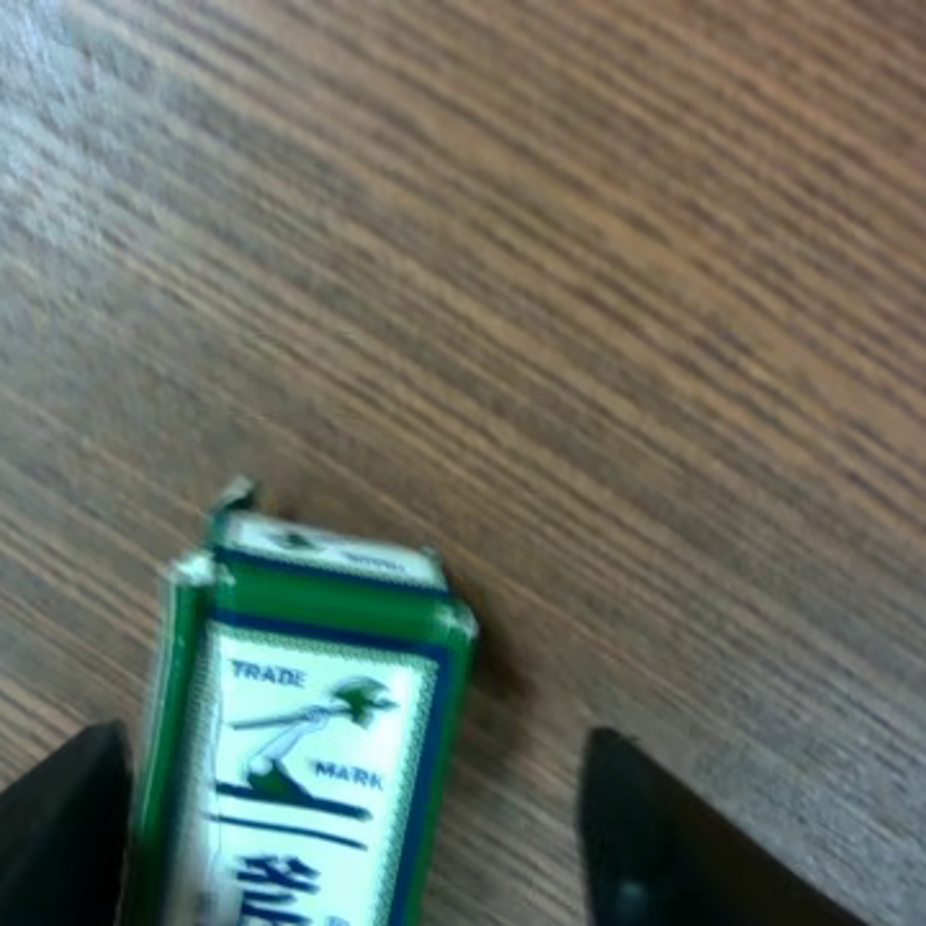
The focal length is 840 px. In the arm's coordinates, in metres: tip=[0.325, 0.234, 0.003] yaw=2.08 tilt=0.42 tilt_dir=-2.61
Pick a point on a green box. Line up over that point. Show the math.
Green box: at (317, 654)
Going straight down, the gripper lands at: (350, 766)
Error right in the picture ≈ -0.003 m
Error up in the picture ≈ 0.015 m
Picture right, in the arm's axes = (cos(yaw), sin(yaw)) = (cos(2.08), sin(2.08)) = (-0.487, 0.873)
Picture up, in the arm's axes = (-sin(yaw), cos(yaw)) = (-0.873, -0.487)
Move = error right × picture right + error up × picture up = -0.003 × (-0.487, 0.873) + 0.015 × (-0.873, -0.487) = (-0.012, -0.010) m
Goal = tip + move = (0.325, 0.234) + (-0.012, -0.010) = (0.313, 0.224) m
Distance to move = √((-0.012)² + (-0.010)²) = 0.016 m
Already lined up (within 0.02 m)? 0.016 < 0.02, so yes
